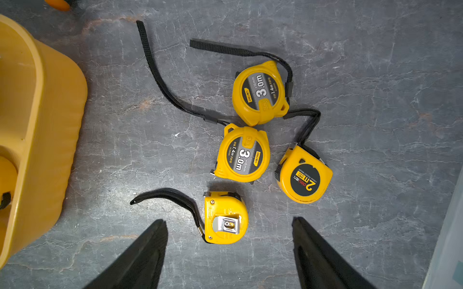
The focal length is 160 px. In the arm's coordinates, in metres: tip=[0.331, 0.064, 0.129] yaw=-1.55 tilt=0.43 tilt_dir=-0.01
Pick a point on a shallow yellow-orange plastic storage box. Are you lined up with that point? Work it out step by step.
Shallow yellow-orange plastic storage box: at (42, 79)
Going straight down, the gripper lands at: (228, 176)
Error right in the image ~ -0.172 m
Error up in the image ~ 0.100 m
Image right, in the arm's axes = (cos(yaw), sin(yaw)) = (cos(-1.55), sin(-1.55)) = (0.021, -1.000)
Image up, in the arm's axes = (-sin(yaw), cos(yaw)) = (1.000, 0.021)
Move = error right * image right + error up * image up = -0.172 * (0.021, -1.000) + 0.100 * (1.000, 0.021) = (0.096, 0.174) m
Target = tip + move = (0.331, 0.064) + (0.096, 0.174) = (0.427, 0.238) m
Distance to move = sqrt(0.096**2 + 0.174**2) = 0.199 m
Lined up (within 0.02 m)? 0.199 >= 0.02, so no
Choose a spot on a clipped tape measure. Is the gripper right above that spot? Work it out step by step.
Clipped tape measure: at (243, 159)
Going straight down, the gripper lands at: (228, 176)
Error right in the image ~ 0.017 m
Error up in the image ~ 0.028 m
Image right, in the arm's axes = (cos(yaw), sin(yaw)) = (cos(-1.55), sin(-1.55)) = (0.021, -1.000)
Image up, in the arm's axes = (-sin(yaw), cos(yaw)) = (1.000, 0.021)
Move = error right * image right + error up * image up = 0.017 * (0.021, -1.000) + 0.028 * (1.000, 0.021) = (0.028, -0.016) m
Target = tip + move = (0.331, 0.064) + (0.028, -0.016) = (0.359, 0.048) m
Distance to move = sqrt(0.028**2 + (-0.016)**2) = 0.032 m
Lined up (within 0.02 m)? 0.032 >= 0.02, so no
